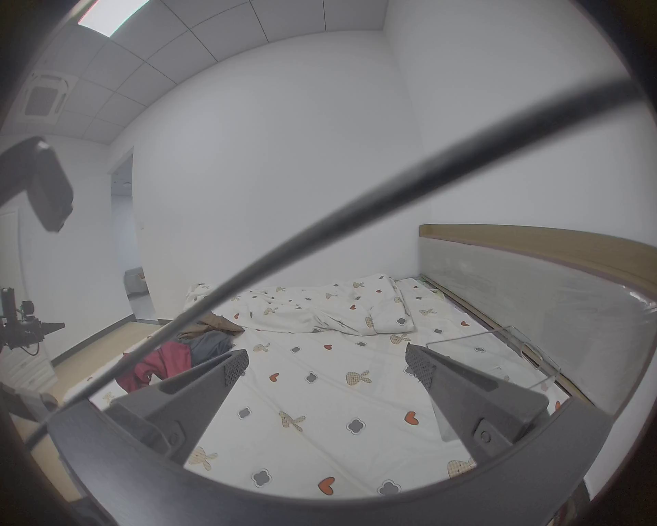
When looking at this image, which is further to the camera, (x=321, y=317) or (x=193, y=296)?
(x=193, y=296)

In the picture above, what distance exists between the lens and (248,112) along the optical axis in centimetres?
111.9

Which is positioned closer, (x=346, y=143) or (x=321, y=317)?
(x=321, y=317)

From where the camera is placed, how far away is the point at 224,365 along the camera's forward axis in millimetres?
68

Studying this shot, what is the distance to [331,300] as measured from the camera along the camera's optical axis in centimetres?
106.3

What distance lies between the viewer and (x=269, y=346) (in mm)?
758

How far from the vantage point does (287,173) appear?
1256mm

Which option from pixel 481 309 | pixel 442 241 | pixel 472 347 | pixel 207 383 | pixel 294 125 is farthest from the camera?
pixel 294 125

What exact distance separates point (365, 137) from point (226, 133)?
45.60 inches

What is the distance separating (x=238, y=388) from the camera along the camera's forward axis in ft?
1.640

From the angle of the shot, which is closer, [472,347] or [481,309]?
[472,347]

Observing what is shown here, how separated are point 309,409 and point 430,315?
704mm

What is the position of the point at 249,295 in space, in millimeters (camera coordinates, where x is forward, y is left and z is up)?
(1234, 582, -235)

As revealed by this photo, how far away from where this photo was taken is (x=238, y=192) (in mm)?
1300

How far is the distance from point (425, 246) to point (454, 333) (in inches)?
29.06

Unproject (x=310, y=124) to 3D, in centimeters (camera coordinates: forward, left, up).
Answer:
(115.6, 13.6, 106.9)

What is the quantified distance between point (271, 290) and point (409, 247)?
3.735ft

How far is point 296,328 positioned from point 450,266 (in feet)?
3.053

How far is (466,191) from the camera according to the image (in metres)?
0.832

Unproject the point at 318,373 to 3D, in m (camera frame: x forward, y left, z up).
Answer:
(0.565, 0.037, -0.390)

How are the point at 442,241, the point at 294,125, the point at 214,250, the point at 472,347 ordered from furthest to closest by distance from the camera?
the point at 214,250 > the point at 294,125 > the point at 442,241 > the point at 472,347

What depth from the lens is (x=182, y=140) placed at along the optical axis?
1.165 meters

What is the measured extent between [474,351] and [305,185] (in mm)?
1389
